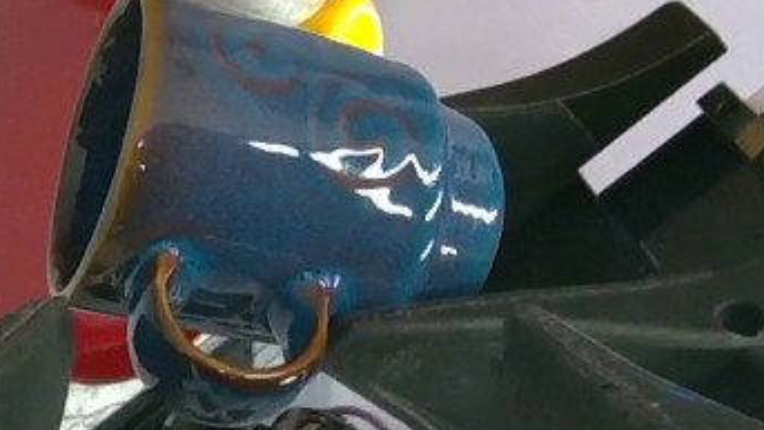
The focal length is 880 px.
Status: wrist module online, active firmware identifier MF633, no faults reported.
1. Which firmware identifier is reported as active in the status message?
MF633
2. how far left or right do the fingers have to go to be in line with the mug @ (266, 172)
Just about 0.003 m to the left.
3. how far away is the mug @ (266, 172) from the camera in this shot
The mug @ (266, 172) sits about 0.148 m away.
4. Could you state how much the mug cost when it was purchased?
The purchase price of the mug cannot be determined from the photograph.
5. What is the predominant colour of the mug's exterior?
The exterior of the mug is predominantly blue.
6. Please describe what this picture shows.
The picture shows a glossy blue ceramic mug with brown accents lying on its side among dark gripper parts, with red and yellow items partly visible behind it.
